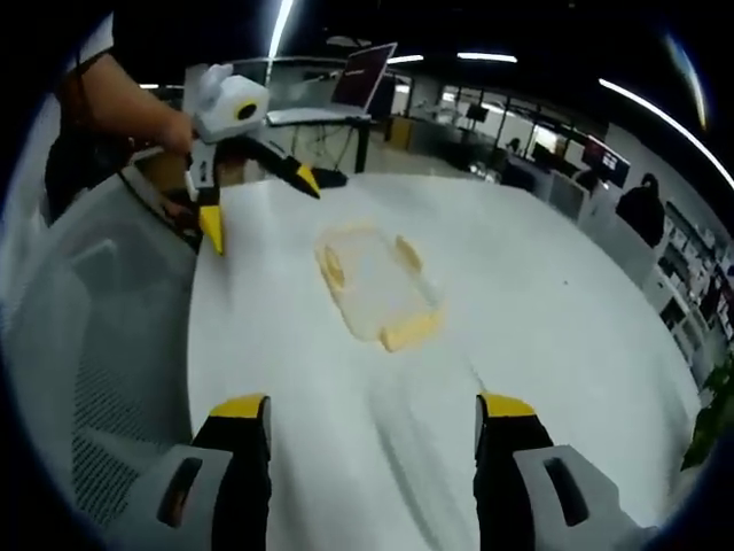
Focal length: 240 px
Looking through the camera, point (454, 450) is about 15.0 cm away.
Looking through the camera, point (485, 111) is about 330.5 cm away.
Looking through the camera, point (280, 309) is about 23.2 cm away.
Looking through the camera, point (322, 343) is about 21.2 cm away.
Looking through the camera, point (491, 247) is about 40.3 cm away.
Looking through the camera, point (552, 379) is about 20.6 cm away.
